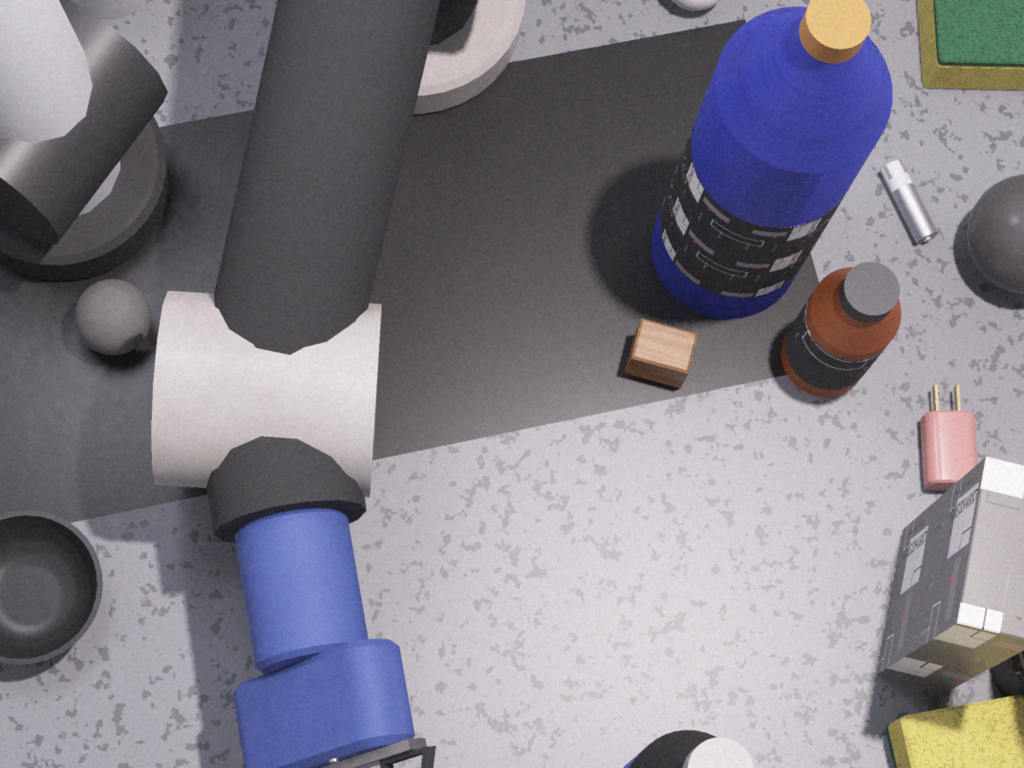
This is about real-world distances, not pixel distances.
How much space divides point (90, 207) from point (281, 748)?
33.3 centimetres

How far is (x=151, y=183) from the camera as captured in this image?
1.246 meters

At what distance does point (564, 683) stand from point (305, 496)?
207 mm

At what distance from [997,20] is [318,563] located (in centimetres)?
53.1

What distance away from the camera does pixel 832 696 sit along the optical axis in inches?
48.40

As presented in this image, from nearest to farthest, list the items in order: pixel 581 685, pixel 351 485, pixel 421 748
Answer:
pixel 421 748 → pixel 351 485 → pixel 581 685

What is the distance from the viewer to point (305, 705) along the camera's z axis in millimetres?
1096

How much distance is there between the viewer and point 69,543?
1.206 m

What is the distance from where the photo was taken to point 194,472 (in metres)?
1.129

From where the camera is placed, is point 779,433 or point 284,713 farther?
point 779,433

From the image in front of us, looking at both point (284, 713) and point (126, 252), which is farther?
point (126, 252)

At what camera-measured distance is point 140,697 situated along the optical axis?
1.202 meters

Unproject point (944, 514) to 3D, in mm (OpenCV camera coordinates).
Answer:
(227, 69, 1159)

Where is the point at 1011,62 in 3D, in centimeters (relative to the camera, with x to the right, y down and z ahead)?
(29.5, -19.0, 130.1)

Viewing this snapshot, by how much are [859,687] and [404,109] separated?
0.415m

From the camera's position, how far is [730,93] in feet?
3.484

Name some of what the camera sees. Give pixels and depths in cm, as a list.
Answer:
- box [959,583]: 108.6 cm
- ball [113,317]: 121.6 cm

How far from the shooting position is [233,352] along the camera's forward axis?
1.113m
